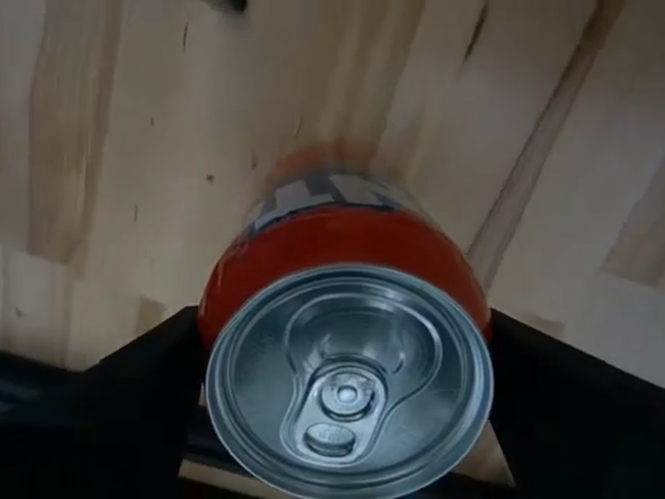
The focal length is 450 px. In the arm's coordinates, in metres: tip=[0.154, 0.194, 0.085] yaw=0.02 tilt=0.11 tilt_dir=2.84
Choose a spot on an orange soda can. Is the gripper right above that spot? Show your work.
Orange soda can: at (347, 300)
Spot straight below the gripper: (339, 331)
Offset right in the image ≈ 0.001 m
Offset up in the image ≈ 0.016 m
Image right, in the arm's axes = (cos(yaw), sin(yaw)) = (cos(0.02), sin(0.02)) = (1.000, 0.020)
Image up, in the arm's axes = (-sin(yaw), cos(yaw)) = (-0.020, 1.000)
Move = offset right · image right + offset up · image up = 0.001 · (1.000, 0.020) + 0.016 · (-0.020, 1.000) = (0.001, 0.016) m
New position = tip + move = (0.154, 0.194) + (0.001, 0.016) = (0.155, 0.210) m
Length of the move = √(0.001² + 0.016²) = 0.016 m
Lined up (within 0.02 m)? 0.016 < 0.02, so yes
